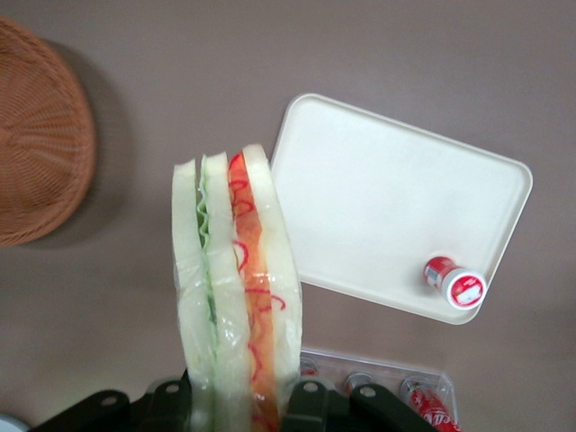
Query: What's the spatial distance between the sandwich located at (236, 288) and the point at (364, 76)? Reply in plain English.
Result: The distance of the sandwich located at (236, 288) from the point at (364, 76) is about 44.3 cm.
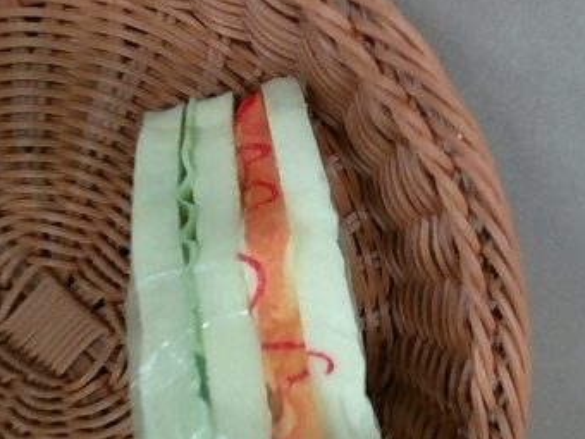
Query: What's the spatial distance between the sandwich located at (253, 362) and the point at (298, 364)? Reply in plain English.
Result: The distance of the sandwich located at (253, 362) from the point at (298, 364) is about 0.9 cm.
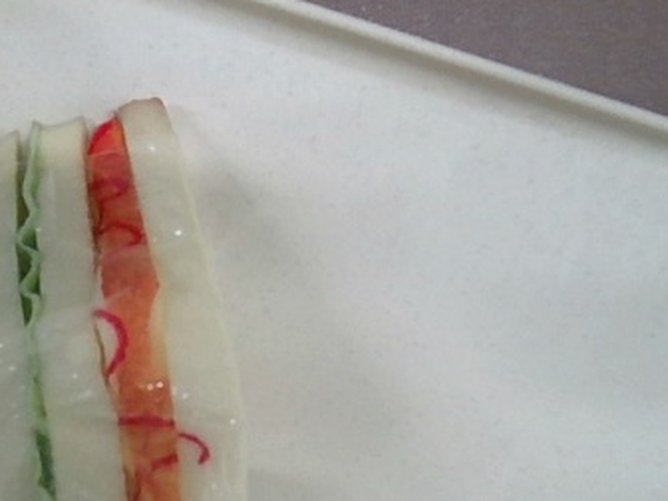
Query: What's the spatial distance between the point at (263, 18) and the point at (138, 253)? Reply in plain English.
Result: The distance of the point at (263, 18) from the point at (138, 253) is about 7.0 cm.
